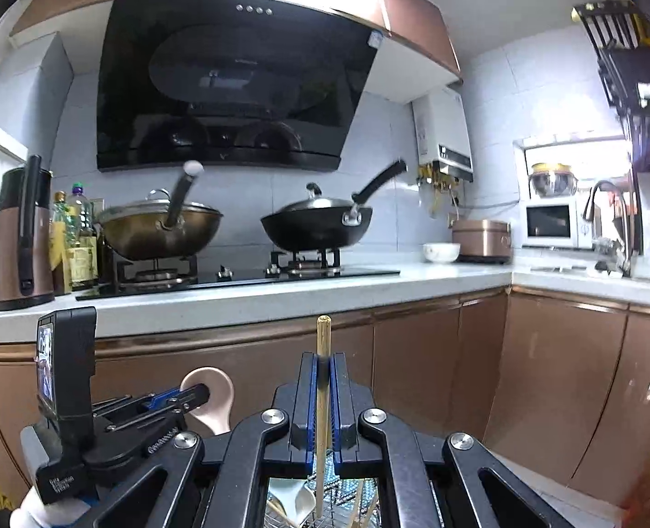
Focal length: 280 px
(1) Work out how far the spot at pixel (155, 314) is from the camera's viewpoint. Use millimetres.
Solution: 347
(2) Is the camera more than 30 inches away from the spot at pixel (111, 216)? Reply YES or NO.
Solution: NO.
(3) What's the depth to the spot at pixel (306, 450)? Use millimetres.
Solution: 63
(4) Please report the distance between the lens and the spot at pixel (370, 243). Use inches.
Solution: 48.3
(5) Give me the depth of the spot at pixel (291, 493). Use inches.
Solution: 9.9
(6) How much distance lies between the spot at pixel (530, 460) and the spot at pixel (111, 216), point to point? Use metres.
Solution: 1.481
